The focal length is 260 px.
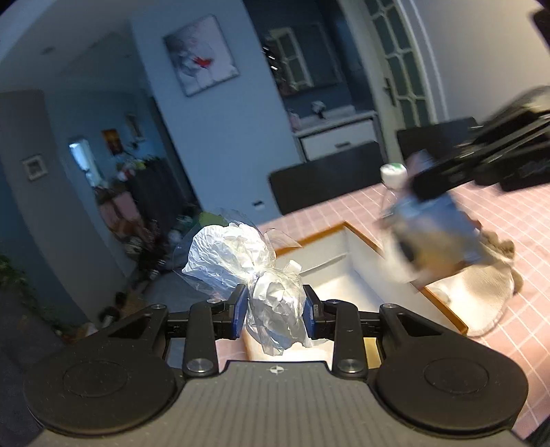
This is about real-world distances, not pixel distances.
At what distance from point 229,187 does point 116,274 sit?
57.12 inches

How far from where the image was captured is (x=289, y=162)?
2.019 meters

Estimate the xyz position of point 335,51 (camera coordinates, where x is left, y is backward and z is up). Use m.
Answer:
(-0.585, -2.076, 1.772)

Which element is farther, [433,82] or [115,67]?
[115,67]

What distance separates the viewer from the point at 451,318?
0.200m

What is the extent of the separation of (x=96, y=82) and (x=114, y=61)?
0.365m

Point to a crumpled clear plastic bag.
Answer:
[237, 254]

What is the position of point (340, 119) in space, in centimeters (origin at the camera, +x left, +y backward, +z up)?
(-53.0, -196.1, 90.9)

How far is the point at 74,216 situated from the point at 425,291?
2.559 m

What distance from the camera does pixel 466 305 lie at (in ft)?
1.005

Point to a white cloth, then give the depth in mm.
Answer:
(481, 295), 305 mm

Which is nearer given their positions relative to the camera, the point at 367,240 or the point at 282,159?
the point at 367,240

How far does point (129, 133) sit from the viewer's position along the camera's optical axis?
310.8cm

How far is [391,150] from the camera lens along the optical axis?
203.1 centimetres

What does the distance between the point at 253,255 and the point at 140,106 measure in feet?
14.873

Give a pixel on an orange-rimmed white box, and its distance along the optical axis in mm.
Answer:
[358, 233], 386 mm

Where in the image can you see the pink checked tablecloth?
(516,309)

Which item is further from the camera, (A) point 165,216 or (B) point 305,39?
(A) point 165,216

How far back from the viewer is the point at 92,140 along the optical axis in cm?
225.6

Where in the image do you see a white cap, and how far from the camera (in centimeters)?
(394, 173), 27.6 centimeters

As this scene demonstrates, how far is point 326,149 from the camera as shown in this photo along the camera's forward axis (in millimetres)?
2045

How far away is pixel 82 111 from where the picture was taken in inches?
81.66
